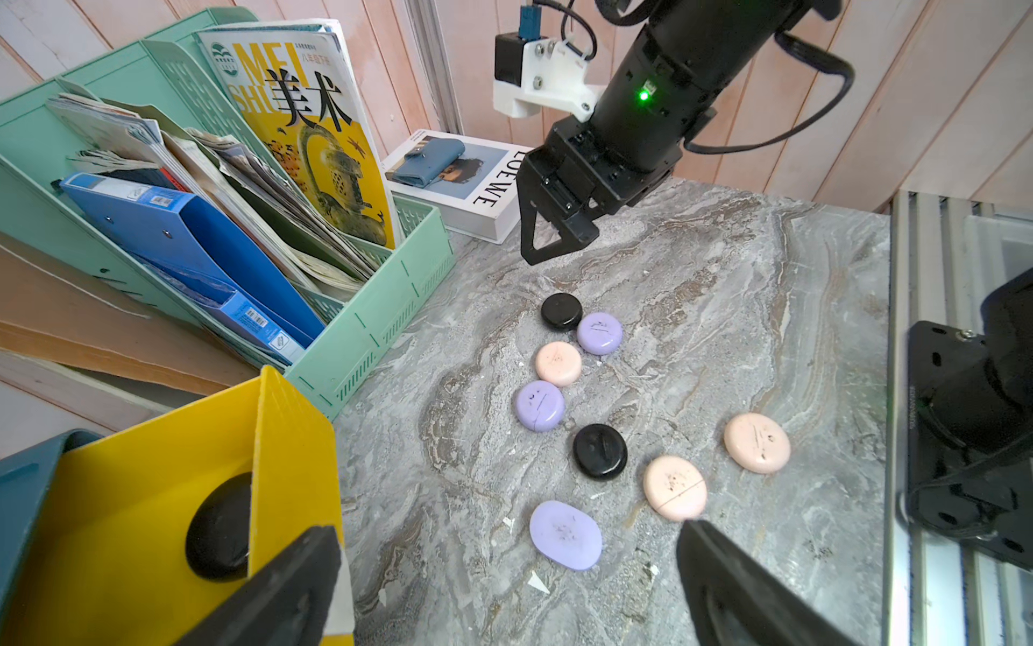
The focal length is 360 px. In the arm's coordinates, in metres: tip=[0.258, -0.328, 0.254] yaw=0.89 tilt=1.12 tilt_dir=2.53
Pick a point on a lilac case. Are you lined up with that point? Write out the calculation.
Lilac case: pixel (563, 534)
Where the gripper would land if lowered straight down: (557, 594)
Offset right in the image ≈ 0.009 m
Offset up in the image ≈ 0.036 m
Image right, in the arm's axes = (cos(yaw), sin(yaw)) = (cos(0.89), sin(0.89)) = (0.629, 0.777)
Image up, in the arm's axes = (-sin(yaw), cos(yaw)) = (-0.777, 0.629)
Move = offset right × image right + offset up × image up = 0.009 × (0.629, 0.777) + 0.036 × (-0.777, 0.629) = (-0.022, 0.030) m
Goal = tip + move = (0.258, -0.328) + (-0.022, 0.030) = (0.236, -0.298) m
Distance to move = √((-0.022)² + 0.030²) = 0.037 m
Lined up (within 0.02 m)? 0.037 ≥ 0.02, so no
